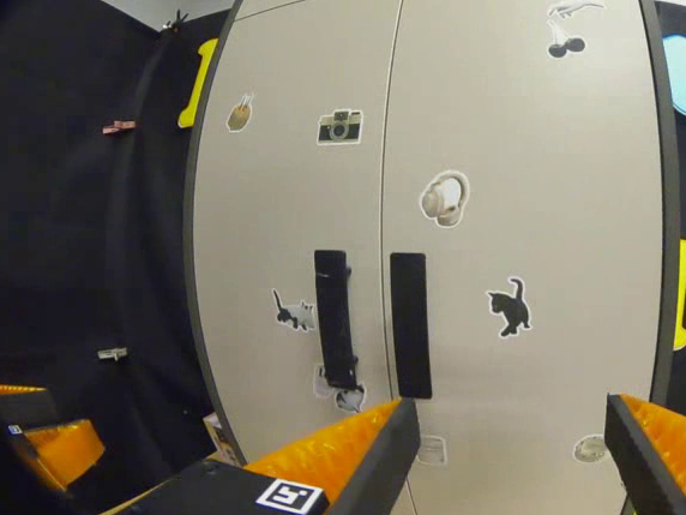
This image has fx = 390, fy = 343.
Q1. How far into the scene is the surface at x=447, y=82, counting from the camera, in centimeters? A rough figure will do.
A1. 32

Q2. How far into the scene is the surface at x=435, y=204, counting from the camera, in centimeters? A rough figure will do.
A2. 33

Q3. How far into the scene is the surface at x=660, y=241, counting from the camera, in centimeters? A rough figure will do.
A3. 24

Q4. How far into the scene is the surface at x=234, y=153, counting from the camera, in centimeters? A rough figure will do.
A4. 44

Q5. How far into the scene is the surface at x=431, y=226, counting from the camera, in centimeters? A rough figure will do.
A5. 33

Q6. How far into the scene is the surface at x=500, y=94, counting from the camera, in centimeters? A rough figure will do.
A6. 29

